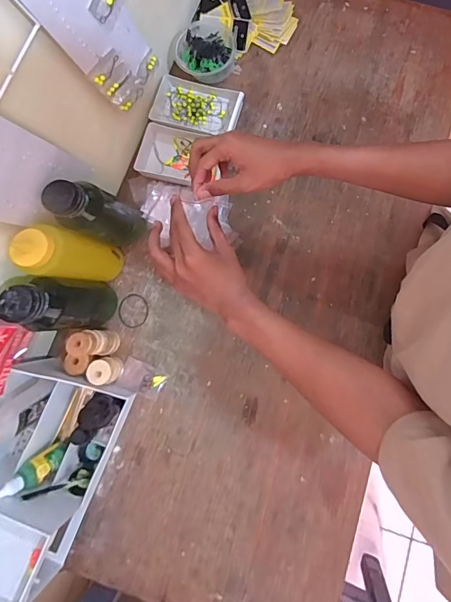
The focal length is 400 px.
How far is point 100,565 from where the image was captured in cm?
66.9

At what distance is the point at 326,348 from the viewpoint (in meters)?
0.44

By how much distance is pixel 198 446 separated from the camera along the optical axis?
0.65 m

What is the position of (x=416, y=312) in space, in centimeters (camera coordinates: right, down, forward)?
(19.0, 0.7, 38.2)

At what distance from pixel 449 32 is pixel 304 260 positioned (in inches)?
19.18

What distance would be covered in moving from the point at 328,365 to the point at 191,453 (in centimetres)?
30.3

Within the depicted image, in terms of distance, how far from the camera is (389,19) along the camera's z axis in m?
0.59

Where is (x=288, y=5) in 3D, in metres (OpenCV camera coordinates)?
(0.106, -0.510, 0.586)

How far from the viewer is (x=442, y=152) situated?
36.9 cm

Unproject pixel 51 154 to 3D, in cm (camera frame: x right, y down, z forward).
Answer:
(-19.9, -18.2, 49.2)

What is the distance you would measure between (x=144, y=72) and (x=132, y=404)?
478 mm

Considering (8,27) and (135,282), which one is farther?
(135,282)

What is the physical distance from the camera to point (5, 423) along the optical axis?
1.926 feet

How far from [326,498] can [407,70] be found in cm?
67.2

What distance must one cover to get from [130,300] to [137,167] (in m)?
0.21

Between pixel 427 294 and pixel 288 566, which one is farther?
pixel 288 566

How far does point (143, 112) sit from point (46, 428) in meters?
0.46

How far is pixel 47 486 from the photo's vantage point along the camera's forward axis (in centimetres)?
64.4

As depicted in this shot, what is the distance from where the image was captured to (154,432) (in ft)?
2.18

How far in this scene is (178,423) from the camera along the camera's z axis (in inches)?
25.91
